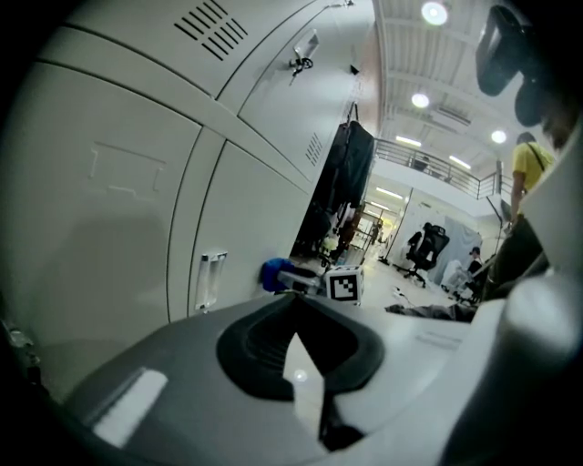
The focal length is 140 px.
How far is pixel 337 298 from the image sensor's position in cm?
24.3

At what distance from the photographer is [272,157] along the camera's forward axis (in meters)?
0.20

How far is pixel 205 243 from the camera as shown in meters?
0.16

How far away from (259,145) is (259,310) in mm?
197

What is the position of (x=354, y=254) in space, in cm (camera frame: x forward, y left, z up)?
(126.2, -60.7, -23.9)

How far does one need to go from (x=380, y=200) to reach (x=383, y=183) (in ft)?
1.57

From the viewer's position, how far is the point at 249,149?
16.3 centimetres

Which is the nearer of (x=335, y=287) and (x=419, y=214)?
(x=335, y=287)

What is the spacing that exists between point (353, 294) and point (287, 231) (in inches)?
8.24

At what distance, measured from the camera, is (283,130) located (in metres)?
0.20

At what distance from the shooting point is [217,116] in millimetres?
109

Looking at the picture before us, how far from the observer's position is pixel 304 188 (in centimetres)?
33.8

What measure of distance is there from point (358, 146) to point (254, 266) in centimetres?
119.1

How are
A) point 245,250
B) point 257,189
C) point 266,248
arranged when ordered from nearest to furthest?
point 257,189
point 245,250
point 266,248

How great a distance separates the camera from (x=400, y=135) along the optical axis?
2.70m

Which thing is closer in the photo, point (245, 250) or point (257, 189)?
point (257, 189)

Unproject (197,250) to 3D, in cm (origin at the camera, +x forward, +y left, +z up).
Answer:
(15.5, 12.2, -2.7)

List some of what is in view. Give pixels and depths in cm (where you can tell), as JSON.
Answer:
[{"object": "locker door", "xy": [101, 183]}, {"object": "dark coat", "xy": [342, 183], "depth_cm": 93.1}, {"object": "office chair", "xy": [424, 247]}, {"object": "cloth", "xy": [274, 274], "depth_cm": 31.3}]
